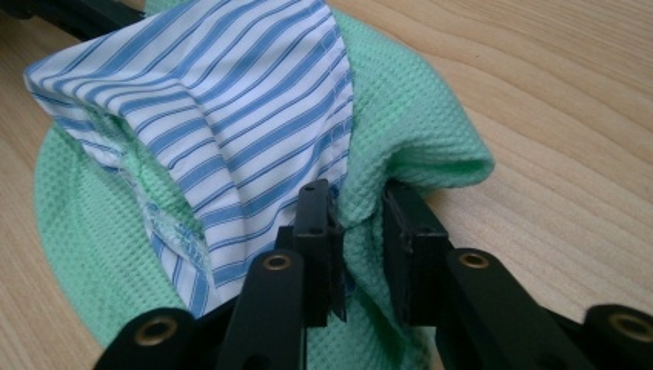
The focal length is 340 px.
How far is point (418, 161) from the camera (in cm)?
8.6
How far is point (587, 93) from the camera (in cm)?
12.9
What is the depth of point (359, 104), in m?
0.097
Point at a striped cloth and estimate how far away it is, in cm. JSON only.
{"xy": [221, 79], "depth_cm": 11.4}
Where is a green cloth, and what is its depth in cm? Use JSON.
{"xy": [418, 145], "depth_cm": 8.3}
